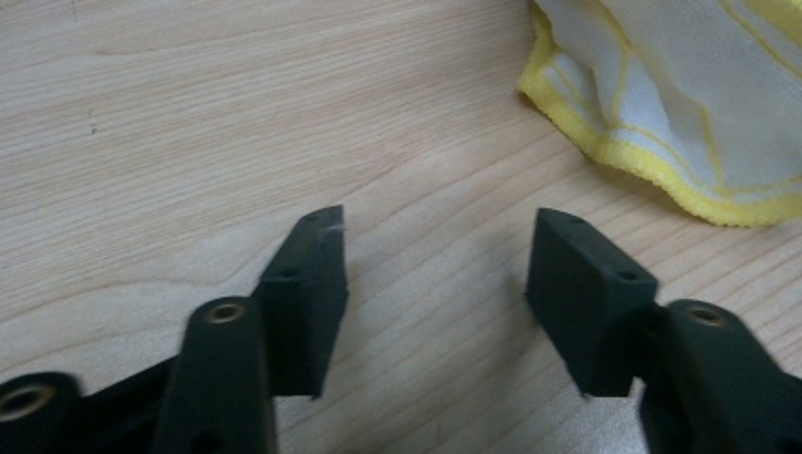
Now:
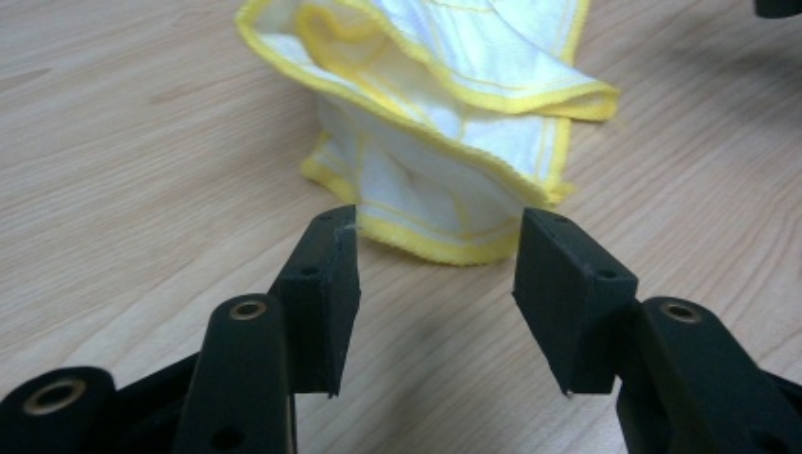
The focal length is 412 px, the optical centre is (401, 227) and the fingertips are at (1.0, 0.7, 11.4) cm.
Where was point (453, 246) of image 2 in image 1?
[711, 199]
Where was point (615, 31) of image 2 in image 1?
out of view
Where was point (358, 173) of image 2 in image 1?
[619, 91]
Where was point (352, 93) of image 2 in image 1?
out of view
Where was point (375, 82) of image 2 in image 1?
out of view
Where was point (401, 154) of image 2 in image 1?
[682, 73]
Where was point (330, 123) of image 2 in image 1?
[570, 33]
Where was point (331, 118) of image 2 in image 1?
[576, 25]
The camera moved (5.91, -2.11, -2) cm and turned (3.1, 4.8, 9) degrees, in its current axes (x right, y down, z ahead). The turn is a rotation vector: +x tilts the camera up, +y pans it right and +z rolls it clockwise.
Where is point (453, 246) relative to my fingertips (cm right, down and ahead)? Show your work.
In image 1: (711, 199)
Lens distortion: small
Corrected for the turn = (711, 199) rotated by (-3.1, -4.8, -9) degrees = (653, 180)
Shift in x = 653 - 453 = 200 px
Pixels from centre = 653 - 401 = 252 px
Depth = (focal length * move right - pixels from centre * move ahead) / shift = (412 * 5.91 - 252 * (-2)) / 200 = (2434.92 - (-504)) / 200 = 2938.92 / 200 = 14.7 cm
Right of the camera = (x - centre x) * depth / focal length = (453 - 401) * 14.7 / 412 = 1.9 cm
Down from the camera = (y - centre y) * depth / focal length = (246 - 227) * 14.7 / 412 = 0.7 cm
From the fingertips = (right, down, depth) - fingertips = (1.9, 0.7, 14.7) - (1.0, 0.7, 11.4) = (0.9, 0.0, 3.3) cm
Between the fingers? no
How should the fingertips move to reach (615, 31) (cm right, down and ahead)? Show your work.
In image 1: out of view, so can't triangulate
Estimated depth ~ 22.2 cm
Right of the camera ~ 11.7 cm
Down from the camera ~ -10.7 cm
From the fingertips = (right, down, depth) - fingertips = (11.7, -10.7, 22.2) - (1.0, 0.7, 11.4) = (10.7, -11.4, 10.8) cm
Between the fingers? no
